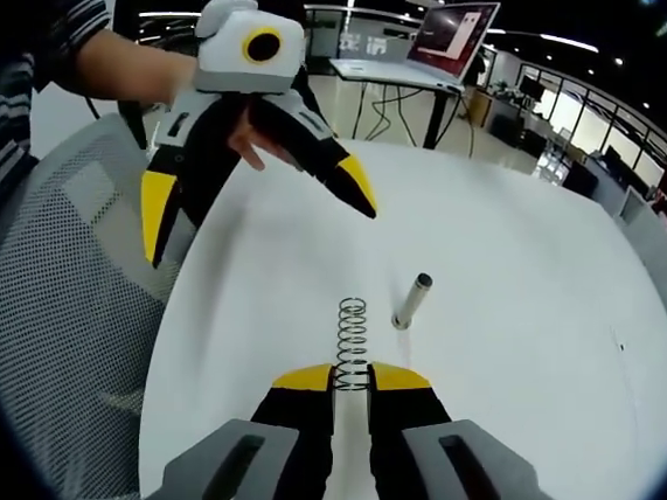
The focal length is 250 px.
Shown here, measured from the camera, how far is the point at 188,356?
6.17 inches

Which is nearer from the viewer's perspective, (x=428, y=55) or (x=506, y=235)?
(x=506, y=235)

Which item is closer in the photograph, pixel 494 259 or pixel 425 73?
pixel 494 259

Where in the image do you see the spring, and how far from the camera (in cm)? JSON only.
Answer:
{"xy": [351, 328], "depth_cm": 18.8}

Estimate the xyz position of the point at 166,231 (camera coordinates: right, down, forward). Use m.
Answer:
(-0.091, -0.011, 0.113)

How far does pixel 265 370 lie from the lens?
0.159 meters

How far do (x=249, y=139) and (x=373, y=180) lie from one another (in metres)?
0.195

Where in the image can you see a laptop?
[454,41]

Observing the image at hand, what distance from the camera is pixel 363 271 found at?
0.758ft

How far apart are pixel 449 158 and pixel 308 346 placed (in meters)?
0.477

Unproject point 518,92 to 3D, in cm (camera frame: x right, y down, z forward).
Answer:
(341.3, -302.5, 295.3)

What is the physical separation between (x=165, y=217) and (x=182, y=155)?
0.038 m

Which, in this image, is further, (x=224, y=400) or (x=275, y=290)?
(x=275, y=290)

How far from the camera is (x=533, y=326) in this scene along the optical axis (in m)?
0.191

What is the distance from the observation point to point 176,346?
0.528 feet

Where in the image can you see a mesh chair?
(65, 333)

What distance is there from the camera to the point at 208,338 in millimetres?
171

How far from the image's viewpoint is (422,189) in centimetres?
35.0

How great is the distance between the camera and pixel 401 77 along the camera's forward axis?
38.5 centimetres

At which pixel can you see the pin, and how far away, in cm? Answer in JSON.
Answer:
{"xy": [411, 299], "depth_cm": 16.6}

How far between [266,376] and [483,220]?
33.8 cm
